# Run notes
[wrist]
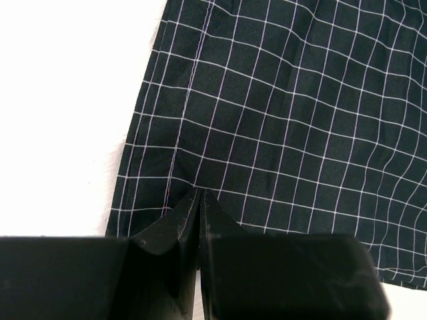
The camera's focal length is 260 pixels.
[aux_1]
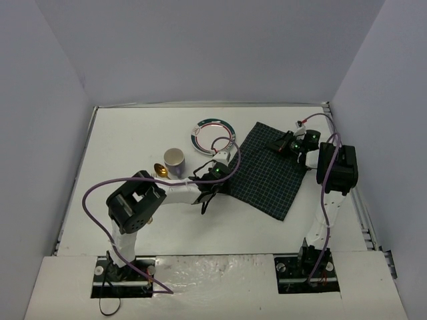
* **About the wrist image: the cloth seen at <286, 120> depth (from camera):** 15.5 centimeters.
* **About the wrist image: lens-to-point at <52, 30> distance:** 12.3 centimeters.
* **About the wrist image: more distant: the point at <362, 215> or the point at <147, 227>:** The point at <362, 215>.
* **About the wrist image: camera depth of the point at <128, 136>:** 13.1 centimeters.
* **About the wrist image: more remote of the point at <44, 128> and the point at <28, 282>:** The point at <44, 128>.
